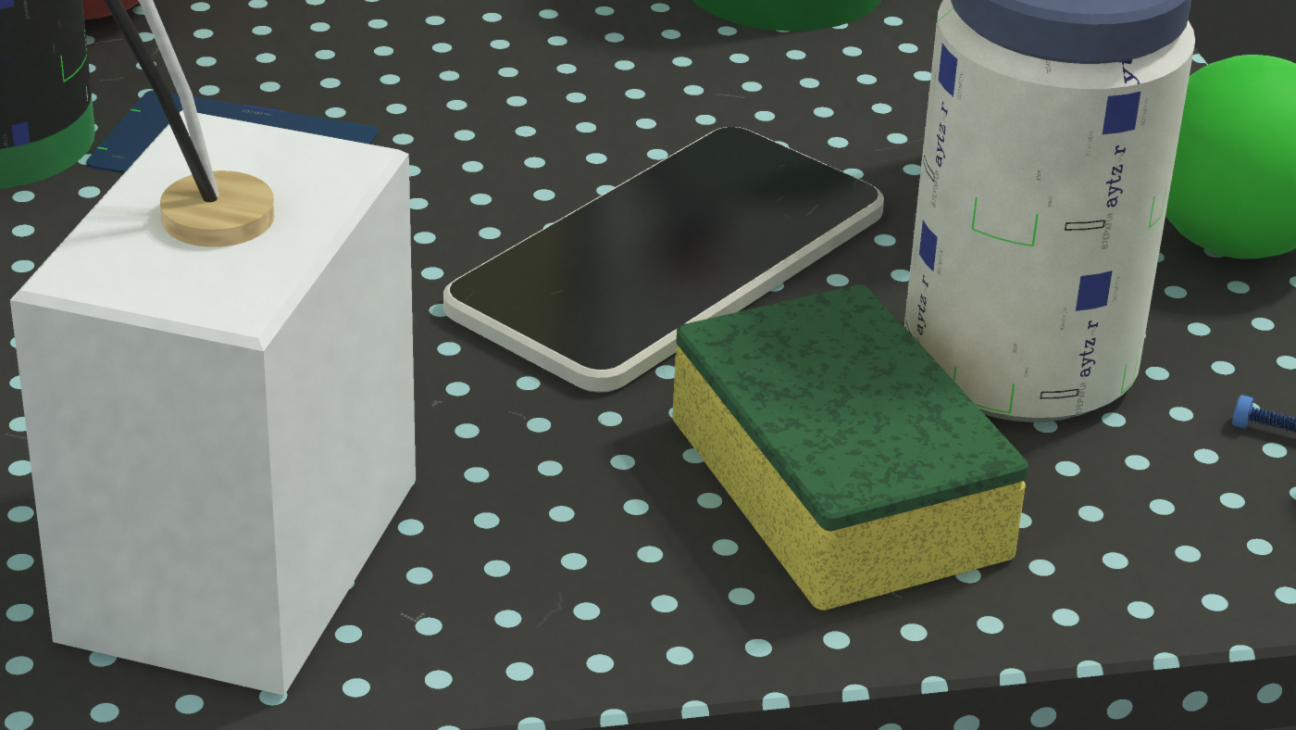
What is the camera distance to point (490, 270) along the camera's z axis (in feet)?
2.72

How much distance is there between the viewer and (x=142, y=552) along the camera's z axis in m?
0.66

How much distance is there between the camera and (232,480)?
64.0 centimetres

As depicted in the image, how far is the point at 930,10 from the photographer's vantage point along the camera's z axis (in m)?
1.00

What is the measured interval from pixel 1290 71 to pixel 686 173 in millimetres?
197

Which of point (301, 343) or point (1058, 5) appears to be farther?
point (1058, 5)

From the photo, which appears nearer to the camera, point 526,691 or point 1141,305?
point 526,691

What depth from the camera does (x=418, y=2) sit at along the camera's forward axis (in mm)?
993

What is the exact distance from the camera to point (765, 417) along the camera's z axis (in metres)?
0.73

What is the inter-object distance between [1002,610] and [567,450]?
0.446 feet

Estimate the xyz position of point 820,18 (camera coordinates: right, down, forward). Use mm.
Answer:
(64, -128, 983)

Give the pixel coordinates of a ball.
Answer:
(1238, 158)

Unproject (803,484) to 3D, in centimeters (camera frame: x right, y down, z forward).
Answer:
(4.1, 3.2, 70.3)

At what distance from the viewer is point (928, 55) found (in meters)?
0.97

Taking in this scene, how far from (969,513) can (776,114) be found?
0.844ft

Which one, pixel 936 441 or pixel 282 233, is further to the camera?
pixel 936 441

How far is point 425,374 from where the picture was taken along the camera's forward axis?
79.7cm

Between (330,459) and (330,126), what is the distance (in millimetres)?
262
